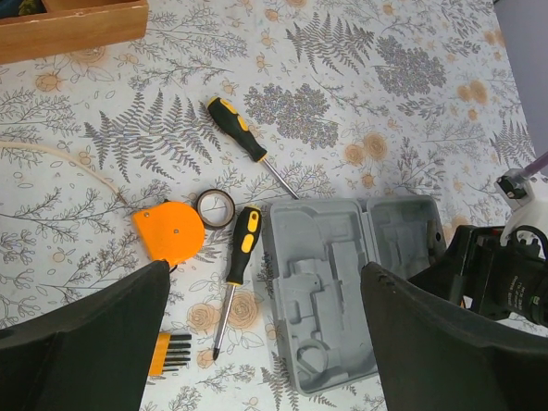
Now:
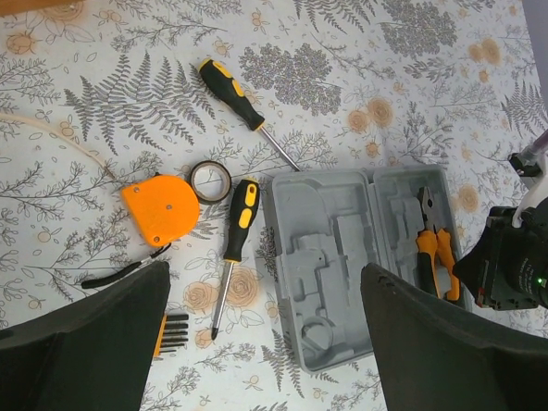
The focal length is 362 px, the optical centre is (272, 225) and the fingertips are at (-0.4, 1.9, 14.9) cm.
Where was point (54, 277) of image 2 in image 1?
[66, 295]
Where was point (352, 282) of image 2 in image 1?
[346, 306]
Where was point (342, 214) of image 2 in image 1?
[336, 240]
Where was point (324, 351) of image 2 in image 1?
[319, 374]
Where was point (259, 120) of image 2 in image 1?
[262, 153]
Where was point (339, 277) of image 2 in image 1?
[334, 301]
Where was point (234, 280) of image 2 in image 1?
[235, 302]
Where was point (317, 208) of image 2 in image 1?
[312, 235]
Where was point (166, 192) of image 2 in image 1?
[173, 217]
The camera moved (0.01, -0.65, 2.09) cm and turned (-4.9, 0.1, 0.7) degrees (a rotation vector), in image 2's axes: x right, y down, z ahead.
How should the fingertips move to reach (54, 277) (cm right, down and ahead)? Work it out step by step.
In image 1: (66, 295)
Lens distortion: small
Corrected for the turn = (66, 295) rotated by (4.9, -0.1, -0.7) degrees = (69, 266)
Parallax in x = 69 − 54 = 15 px
Pixels from centre = 69 − 272 = -203 px
Depth = (focal length × move right − pixels from centre × move ahead) ÷ parallax = (362 × 0.01 − (-203) × 2.09) ÷ 15 = (3.62 − (-424.27)) ÷ 15 = 427.89 ÷ 15 = 28.5 cm
Right of the camera ≈ -17.5 cm
Down from the camera ≈ 4.2 cm
Offset = (right, down, depth) − fingertips = (-17.5, 4.2, 28.5) − (-0.4, 1.9, 14.9) = (-17.1, 2.3, 13.6) cm
If I closed now, would that point be between the fingertips? no
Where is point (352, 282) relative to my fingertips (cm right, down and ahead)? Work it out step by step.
In image 1: (346, 306)
Lens distortion: small
Corrected for the turn = (346, 306) rotated by (4.9, -0.1, -0.7) degrees = (345, 273)
Parallax in y = 273 − 282 = -9 px, too small to triangulate
Depth ≈ 39.8 cm
Right of the camera = (x − centre x) × depth ÷ focal length = (352 − 272) × 39.8 ÷ 362 = 8.8 cm
Down from the camera = (y − centre y) × depth ÷ focal length = (282 − 225) × 39.8 ÷ 362 = 6.3 cm
Offset = (right, down, depth) − fingertips = (8.8, 6.3, 39.8) − (-0.4, 1.9, 14.9) = (9.2, 4.4, 24.9) cm
If I closed now, would that point be between the fingertips? no
